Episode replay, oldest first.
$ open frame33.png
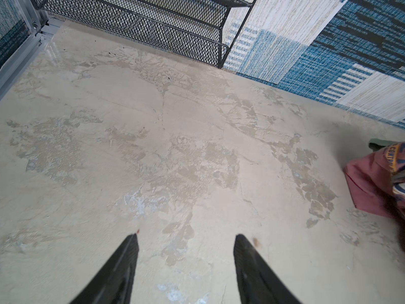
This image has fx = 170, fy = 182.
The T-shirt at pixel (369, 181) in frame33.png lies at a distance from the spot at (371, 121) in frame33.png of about 28 cm.
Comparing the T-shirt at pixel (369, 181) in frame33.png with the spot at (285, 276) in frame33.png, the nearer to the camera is the spot at (285, 276) in frame33.png.
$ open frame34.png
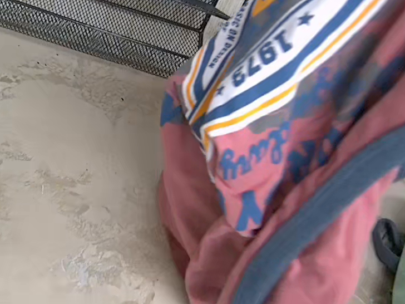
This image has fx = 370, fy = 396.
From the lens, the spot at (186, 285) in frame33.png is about 24 cm away.
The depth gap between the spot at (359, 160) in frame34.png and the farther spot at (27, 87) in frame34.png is 29 cm.
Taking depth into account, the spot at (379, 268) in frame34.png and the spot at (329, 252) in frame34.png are 38 cm apart.
